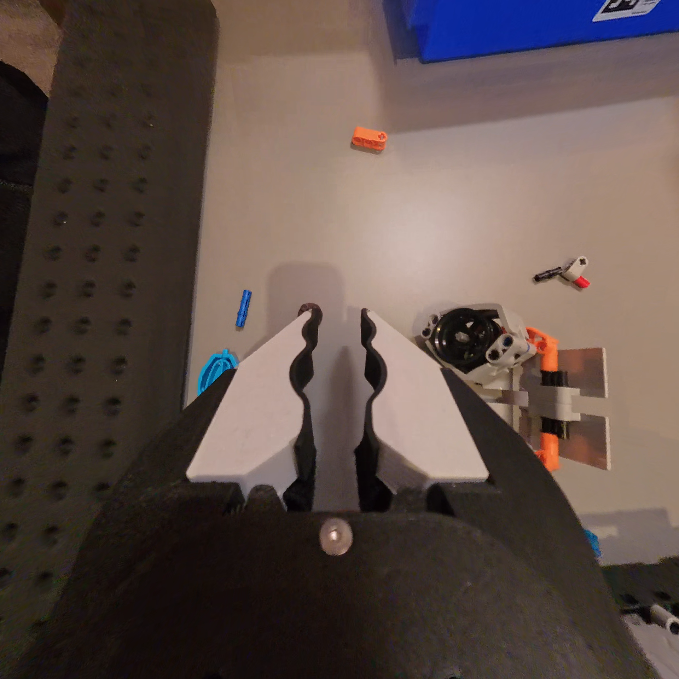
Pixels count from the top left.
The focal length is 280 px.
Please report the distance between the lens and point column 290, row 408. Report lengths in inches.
3.1 in
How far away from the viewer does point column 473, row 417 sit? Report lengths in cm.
7.7 cm
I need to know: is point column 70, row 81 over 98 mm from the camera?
yes
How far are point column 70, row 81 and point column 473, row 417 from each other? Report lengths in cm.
29.5 cm
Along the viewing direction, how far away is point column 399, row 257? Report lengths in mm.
191 mm
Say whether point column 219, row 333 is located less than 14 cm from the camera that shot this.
no
